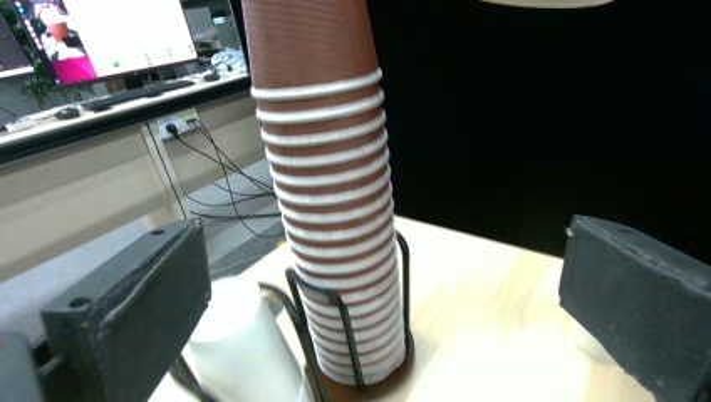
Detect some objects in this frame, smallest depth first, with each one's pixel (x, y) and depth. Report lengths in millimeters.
- stack of brown cups: [316, 72]; 206 mm
- white cup: [238, 350]; 225 mm
- computer mouse: [66, 113]; 1299 mm
- black keyboard: [106, 103]; 1446 mm
- computer monitor: [76, 41]; 1457 mm
- white power outlet: [180, 119]; 1475 mm

